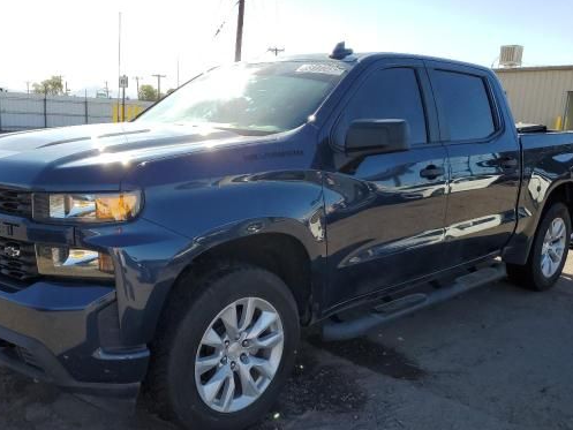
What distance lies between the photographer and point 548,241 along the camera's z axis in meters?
5.75

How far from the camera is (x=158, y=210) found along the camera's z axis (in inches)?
99.9

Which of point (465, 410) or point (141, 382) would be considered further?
point (465, 410)

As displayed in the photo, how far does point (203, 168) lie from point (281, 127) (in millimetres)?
769

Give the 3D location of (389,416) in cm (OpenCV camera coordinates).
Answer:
(55, 109, 330)

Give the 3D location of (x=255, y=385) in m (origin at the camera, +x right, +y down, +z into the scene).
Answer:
(-0.16, 0.86, 3.06)

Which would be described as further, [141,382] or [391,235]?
[391,235]

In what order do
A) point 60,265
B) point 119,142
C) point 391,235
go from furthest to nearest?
point 391,235 > point 119,142 > point 60,265

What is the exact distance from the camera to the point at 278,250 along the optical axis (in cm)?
317

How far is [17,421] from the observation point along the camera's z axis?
3039 millimetres

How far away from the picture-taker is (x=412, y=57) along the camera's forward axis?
418 centimetres

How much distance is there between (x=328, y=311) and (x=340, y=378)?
0.53m

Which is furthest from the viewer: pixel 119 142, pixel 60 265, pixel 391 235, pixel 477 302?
pixel 477 302

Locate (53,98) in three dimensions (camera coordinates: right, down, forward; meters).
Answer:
(-14.41, -7.20, 37.72)

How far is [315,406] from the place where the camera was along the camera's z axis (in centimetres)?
337

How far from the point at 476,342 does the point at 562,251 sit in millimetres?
2020

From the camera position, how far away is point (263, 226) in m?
2.90

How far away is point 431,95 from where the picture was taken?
425cm

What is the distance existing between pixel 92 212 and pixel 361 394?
6.35 feet

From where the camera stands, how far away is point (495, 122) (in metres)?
4.90

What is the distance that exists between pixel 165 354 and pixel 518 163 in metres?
3.46

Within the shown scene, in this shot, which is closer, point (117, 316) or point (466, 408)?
point (117, 316)

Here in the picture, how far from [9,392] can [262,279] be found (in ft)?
5.24
